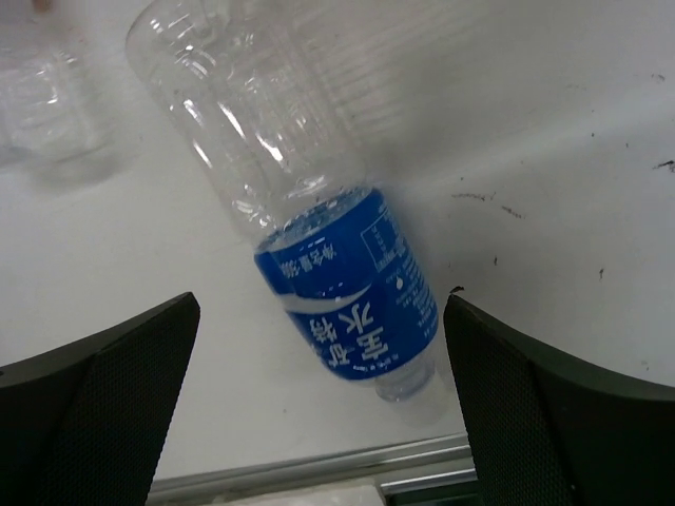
[request] am i right that the spot at (220, 306) is further from camera than the spot at (169, 482)
[reply] Nope
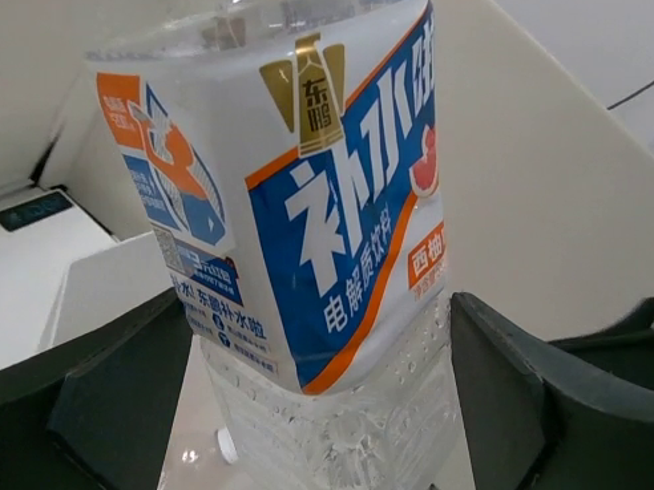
[request] am i right that the spot at (483, 234) is further from camera than the spot at (200, 239)
[reply] Yep
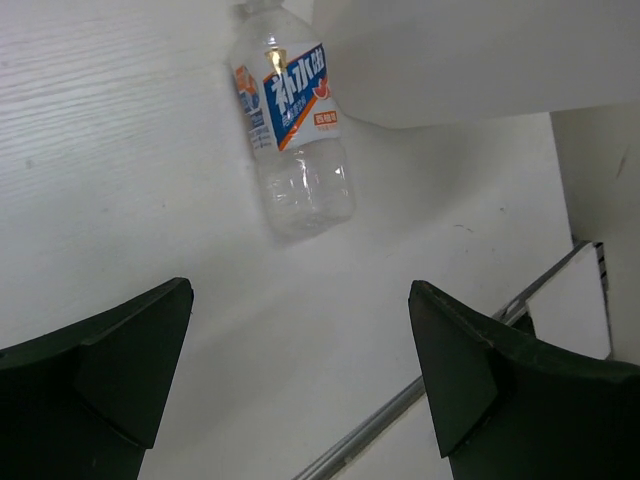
[request] am i right that the spot at (378, 235) is further from camera than the spot at (173, 136)
[reply] Yep
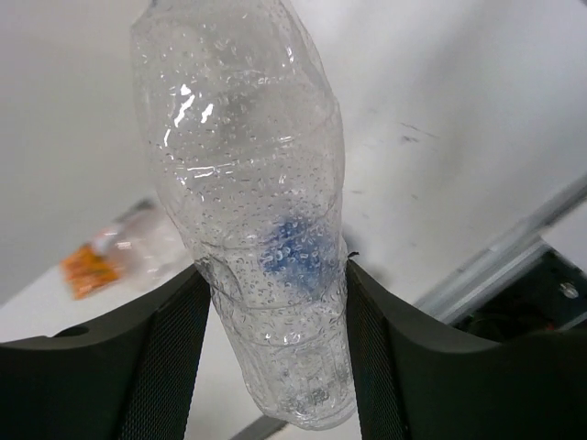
[request] am i right that the spot at (230, 354) is further from camera than the spot at (452, 93)
[reply] Yep
